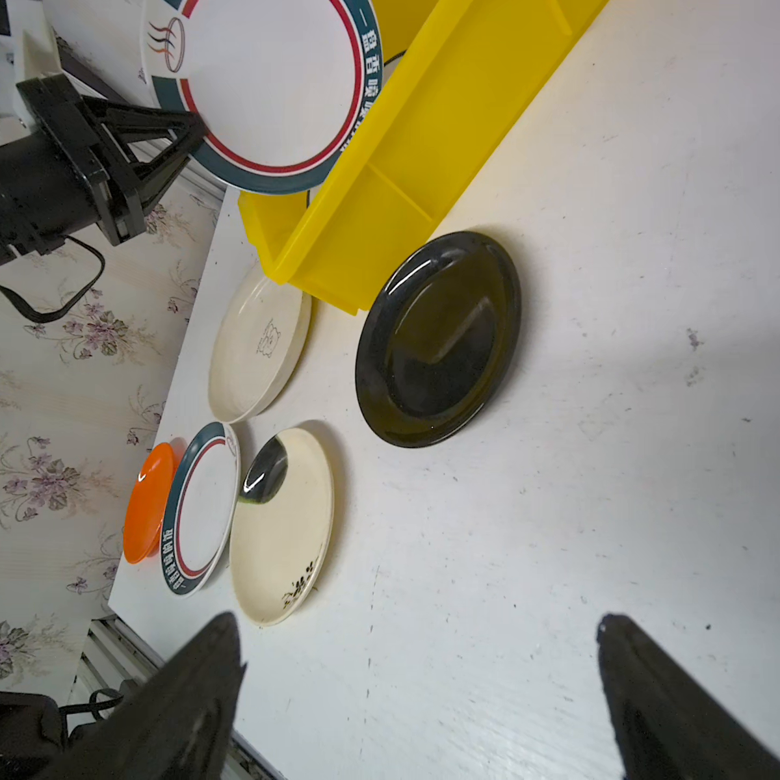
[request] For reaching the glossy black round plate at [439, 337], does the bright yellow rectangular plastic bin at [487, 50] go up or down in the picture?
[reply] down
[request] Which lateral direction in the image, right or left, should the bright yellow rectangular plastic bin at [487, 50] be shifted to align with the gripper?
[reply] left
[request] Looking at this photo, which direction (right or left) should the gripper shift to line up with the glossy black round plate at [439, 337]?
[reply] right
